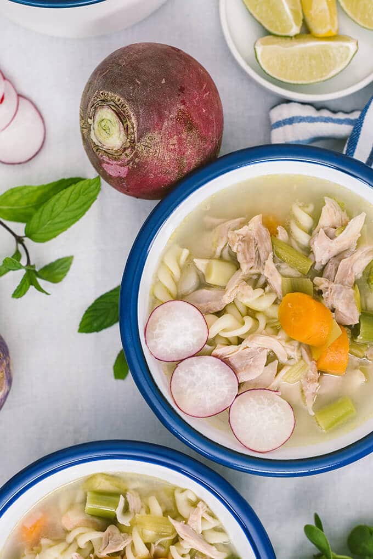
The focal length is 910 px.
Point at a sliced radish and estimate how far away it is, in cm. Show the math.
Position in the image: (203, 385)
Edge pixels: (170, 387), (237, 385)
Apparent span = sqrt((237 - 170)^2 + (387 - 385)^2) = 67 px
Physical span: about 3.4 cm
Distance from the camera = focal length * physical span / apparent span = 910 * 3.4 / 67 = 46.2 cm
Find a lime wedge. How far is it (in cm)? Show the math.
Position in the image: (305, 57)
Edge pixels: (256, 58), (352, 56)
Apparent span = sqrt((352 - 256)^2 + (58 - 56)^2) = 96 px
Physical span: about 5.1 cm
Distance from the camera = focal length * physical span / apparent span = 910 * 5.1 / 96 = 48.3 cm
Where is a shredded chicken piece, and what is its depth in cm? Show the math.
Position in the image: (310, 380)
Edge pixels: (307, 346), (311, 414)
Apparent span = sqrt((311 - 307)^2 + (414 - 346)^2) = 68 px
Physical span: about 3.5 cm
Distance from the camera = focal length * physical span / apparent span = 910 * 3.5 / 68 = 46.8 cm
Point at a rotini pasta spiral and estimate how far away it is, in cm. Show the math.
Position in the image: (170, 273)
Edge pixels: (160, 301), (179, 246)
Apparent span = sqrt((179 - 160)^2 + (301 - 246)^2) = 58 px
Physical span: about 3.0 cm
Distance from the camera = focal length * physical span / apparent span = 910 * 3.0 / 58 = 47.1 cm
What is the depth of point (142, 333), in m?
0.457
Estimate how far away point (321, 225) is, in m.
0.457
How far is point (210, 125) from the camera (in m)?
0.448
